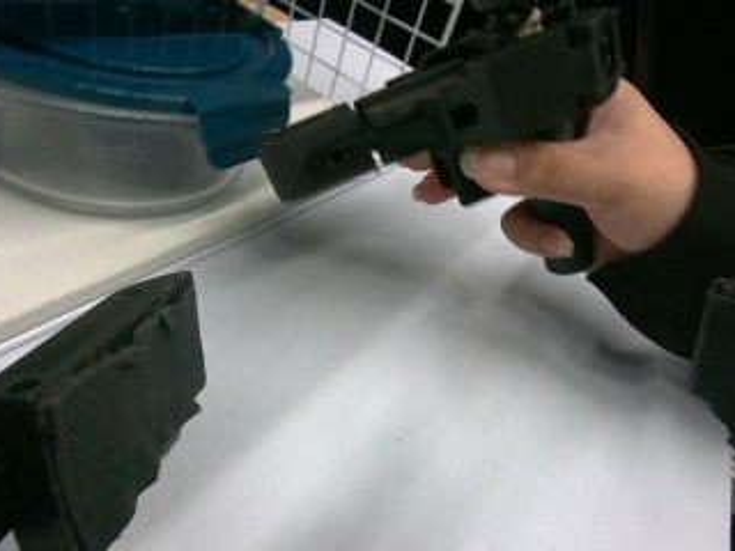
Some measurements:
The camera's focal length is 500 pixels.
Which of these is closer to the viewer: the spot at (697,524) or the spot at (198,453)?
The spot at (198,453)
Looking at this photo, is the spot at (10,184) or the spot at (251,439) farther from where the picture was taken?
The spot at (10,184)
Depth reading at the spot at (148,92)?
About 18.9 cm
